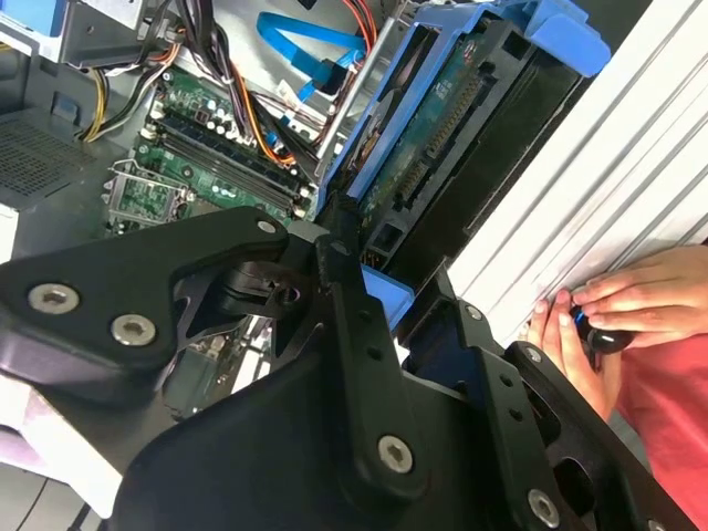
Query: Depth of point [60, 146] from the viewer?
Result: approx. 36.9 cm
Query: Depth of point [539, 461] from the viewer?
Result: approx. 7.8 cm
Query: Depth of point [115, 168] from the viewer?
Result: approx. 39.4 cm
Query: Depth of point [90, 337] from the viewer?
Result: approx. 6.3 cm
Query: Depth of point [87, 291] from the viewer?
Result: approx. 7.0 cm
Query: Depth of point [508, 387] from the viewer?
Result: approx. 9.3 cm
